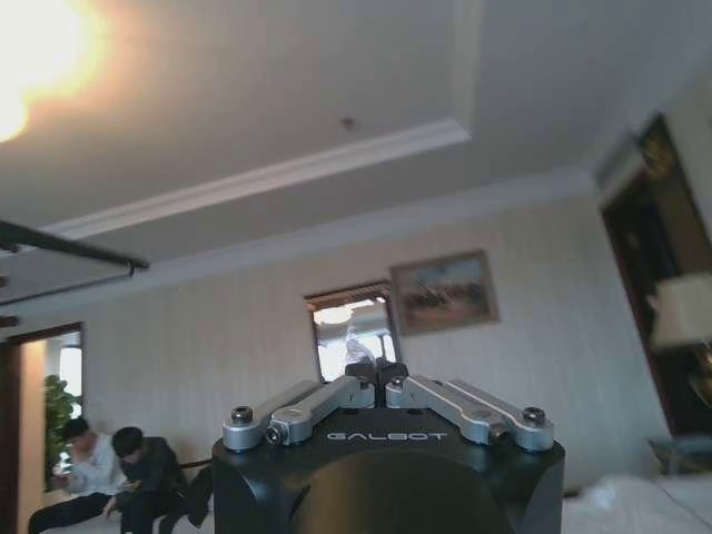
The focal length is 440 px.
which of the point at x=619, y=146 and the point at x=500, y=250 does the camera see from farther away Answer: The point at x=500, y=250 is more distant.
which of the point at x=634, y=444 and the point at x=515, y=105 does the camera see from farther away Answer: The point at x=634, y=444 is more distant.
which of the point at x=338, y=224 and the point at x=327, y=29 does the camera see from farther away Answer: The point at x=338, y=224 is more distant.
